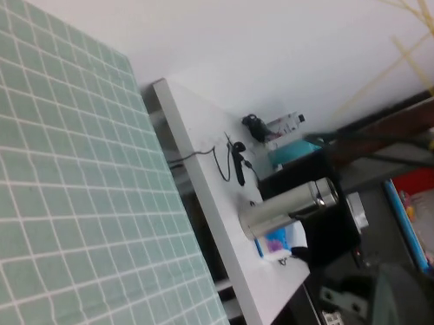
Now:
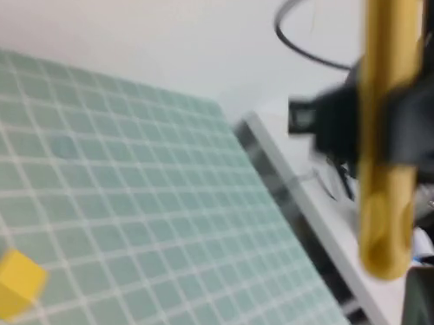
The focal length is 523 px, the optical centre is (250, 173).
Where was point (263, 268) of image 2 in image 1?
[146, 230]
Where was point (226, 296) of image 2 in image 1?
[104, 249]
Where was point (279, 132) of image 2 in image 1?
[186, 103]
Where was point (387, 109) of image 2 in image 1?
moved
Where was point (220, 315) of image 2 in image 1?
[95, 266]
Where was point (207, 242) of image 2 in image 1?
[94, 191]
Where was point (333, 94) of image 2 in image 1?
moved
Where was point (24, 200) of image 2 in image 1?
out of view
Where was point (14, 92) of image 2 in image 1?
out of view
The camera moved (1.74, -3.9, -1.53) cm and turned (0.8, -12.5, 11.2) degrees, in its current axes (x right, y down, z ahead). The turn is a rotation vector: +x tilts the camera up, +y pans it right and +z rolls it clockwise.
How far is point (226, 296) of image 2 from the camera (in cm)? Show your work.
Same point in image 1: (104, 249)
Lens distortion: small
Without the rotation = (104, 249) rotated by (-0.8, 12.5, -11.2) degrees = (238, 269)
Parallax in y = 269 − 296 = -27 px
Pixels from centre = 269 − 173 = 96 px
Depth = (focal length × move down − pixels from centre × move ahead) ÷ parallax = (523 × (-3.9) − 96 × (-1.53)) ÷ (-27) = (-2039.7 − (-146.88)) ÷ (-27) = -1892.82 ÷ (-27) = 70.1 cm
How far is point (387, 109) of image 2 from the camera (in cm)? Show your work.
Same point in image 1: it moved, so can't triangulate
Depth ≈ 19.3 cm
